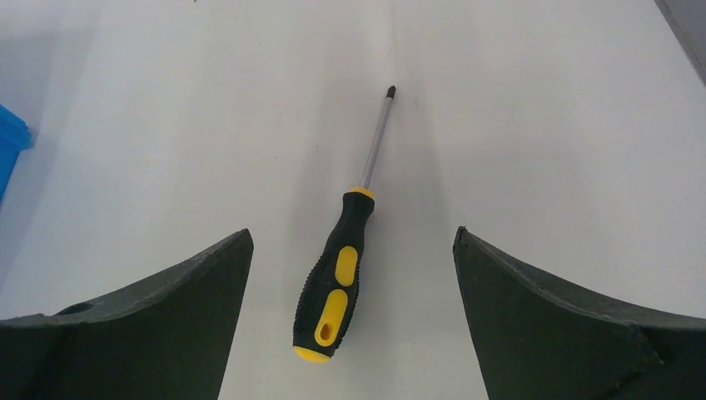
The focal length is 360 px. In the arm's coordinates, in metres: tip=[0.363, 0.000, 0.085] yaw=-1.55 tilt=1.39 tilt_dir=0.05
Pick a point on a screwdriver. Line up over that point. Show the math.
Screwdriver: pixel (330, 293)
Where the gripper would land: (366, 287)
Error right in the picture ≈ -0.016 m
Error up in the picture ≈ -0.010 m
Picture right, in the arm's axes = (cos(yaw), sin(yaw)) = (cos(-1.55), sin(-1.55)) = (0.021, -1.000)
Picture up, in the arm's axes = (-sin(yaw), cos(yaw)) = (1.000, 0.021)
Move = error right * picture right + error up * picture up = -0.016 * (0.021, -1.000) + (-0.010) * (1.000, 0.021) = (-0.010, 0.016) m
Goal = tip + move = (0.363, 0.000) + (-0.010, 0.016) = (0.353, 0.016) m
Distance to move = sqrt((-0.010)^2 + 0.016^2) = 0.019 m
Lined up before moving (within 0.02 m)? 0.019 < 0.02, so yes
